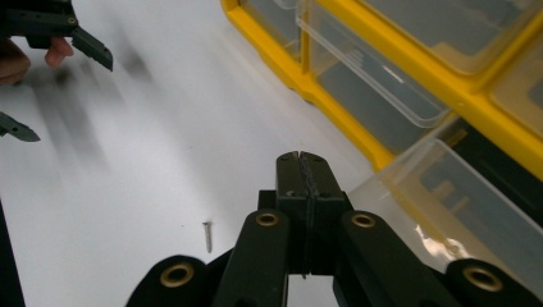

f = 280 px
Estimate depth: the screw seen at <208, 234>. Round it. roughly 23 cm
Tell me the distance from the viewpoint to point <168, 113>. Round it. roughly 28 cm
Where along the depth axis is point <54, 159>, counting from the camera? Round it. roughly 27 cm
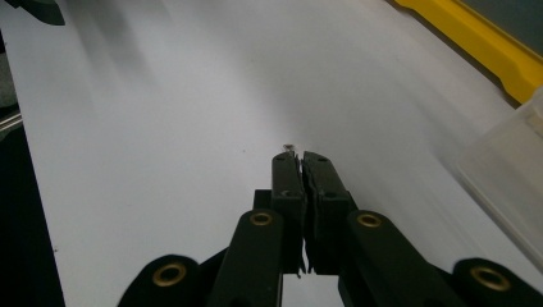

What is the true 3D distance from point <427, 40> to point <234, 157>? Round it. roughly 16 cm
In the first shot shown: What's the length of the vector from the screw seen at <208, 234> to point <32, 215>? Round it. roughly 17 cm
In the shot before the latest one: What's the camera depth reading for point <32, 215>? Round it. roughly 25 cm
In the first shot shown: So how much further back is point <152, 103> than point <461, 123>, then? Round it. roughly 13 cm
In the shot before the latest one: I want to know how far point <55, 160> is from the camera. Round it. roughly 27 cm
